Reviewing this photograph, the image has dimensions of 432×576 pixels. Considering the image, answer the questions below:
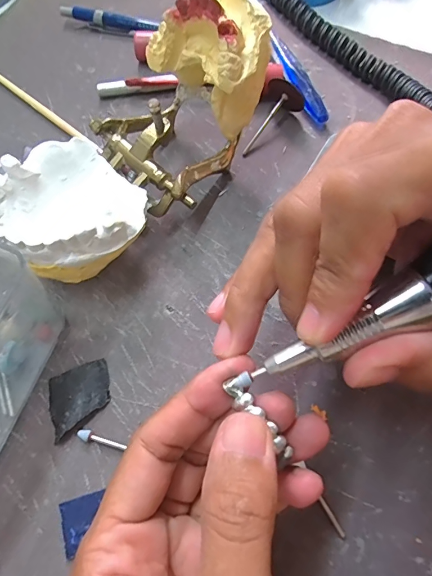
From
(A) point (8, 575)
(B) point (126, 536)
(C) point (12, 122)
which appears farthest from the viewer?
(C) point (12, 122)

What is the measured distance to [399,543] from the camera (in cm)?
15.7

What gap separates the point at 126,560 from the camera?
0.373 ft

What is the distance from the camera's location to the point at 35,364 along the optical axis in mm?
183

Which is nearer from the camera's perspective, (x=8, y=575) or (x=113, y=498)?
(x=113, y=498)

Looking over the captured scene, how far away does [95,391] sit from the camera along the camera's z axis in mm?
178

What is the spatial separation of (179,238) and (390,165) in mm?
132

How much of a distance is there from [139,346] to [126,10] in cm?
25.6

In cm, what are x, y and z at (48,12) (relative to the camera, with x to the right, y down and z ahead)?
(-12.5, -20.5, 28.7)

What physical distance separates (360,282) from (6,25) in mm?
324

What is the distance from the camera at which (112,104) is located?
251mm

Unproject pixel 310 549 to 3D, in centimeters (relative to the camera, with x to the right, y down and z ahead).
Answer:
(3.8, 10.6, 15.6)

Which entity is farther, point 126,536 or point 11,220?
point 11,220

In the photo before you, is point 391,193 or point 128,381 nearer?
point 391,193

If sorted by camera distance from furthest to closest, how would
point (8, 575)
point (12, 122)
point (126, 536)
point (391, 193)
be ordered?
point (12, 122) > point (8, 575) > point (126, 536) > point (391, 193)

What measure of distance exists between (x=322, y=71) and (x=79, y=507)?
0.948ft

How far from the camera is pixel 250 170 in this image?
0.229 meters

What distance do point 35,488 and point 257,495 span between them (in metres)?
0.113

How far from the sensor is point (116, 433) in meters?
0.173

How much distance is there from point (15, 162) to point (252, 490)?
0.537ft

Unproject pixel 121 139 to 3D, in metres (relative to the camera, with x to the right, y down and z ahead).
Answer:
(-0.050, -0.078, 0.203)

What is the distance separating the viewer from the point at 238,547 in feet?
0.310

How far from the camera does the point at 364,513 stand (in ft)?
0.528
